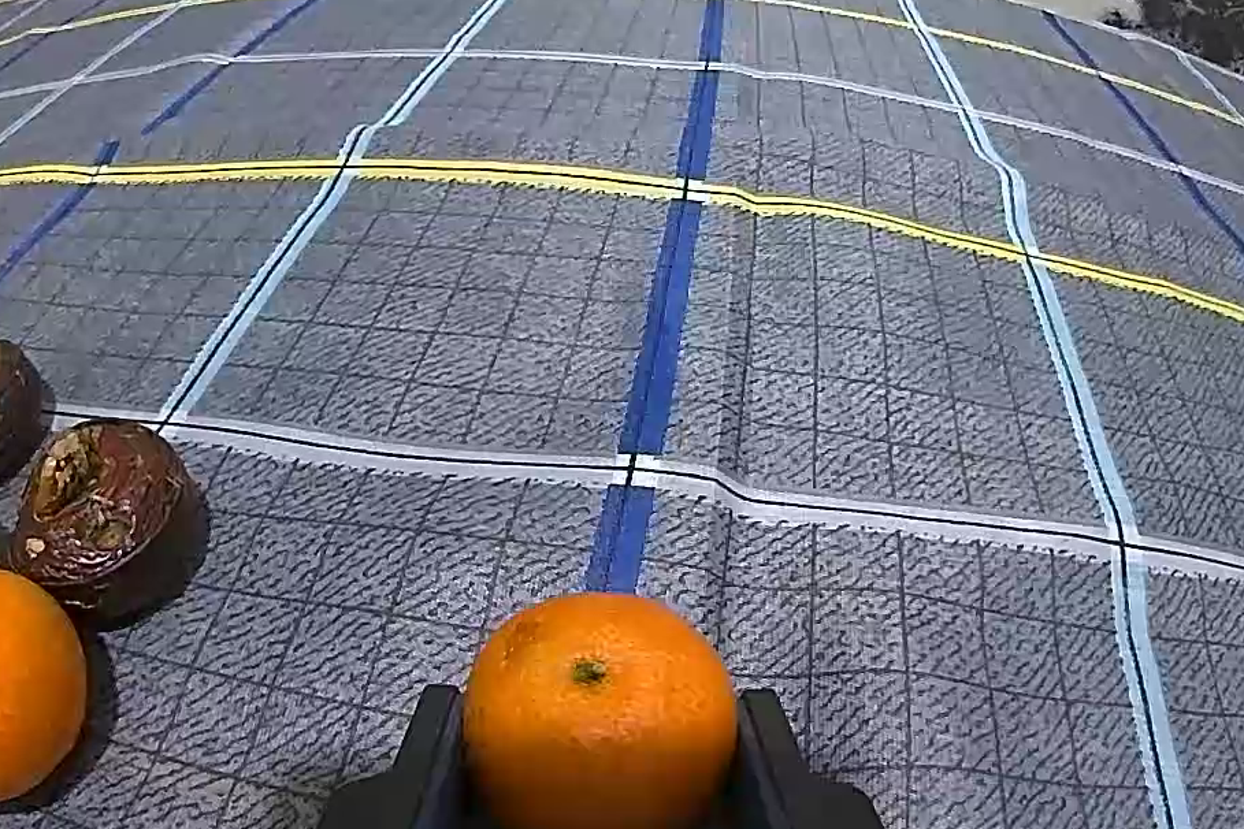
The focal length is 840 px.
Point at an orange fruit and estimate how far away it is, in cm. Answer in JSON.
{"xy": [597, 702], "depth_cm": 10.2}
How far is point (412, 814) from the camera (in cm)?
8.7
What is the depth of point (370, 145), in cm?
24.9
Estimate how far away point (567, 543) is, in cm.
15.0
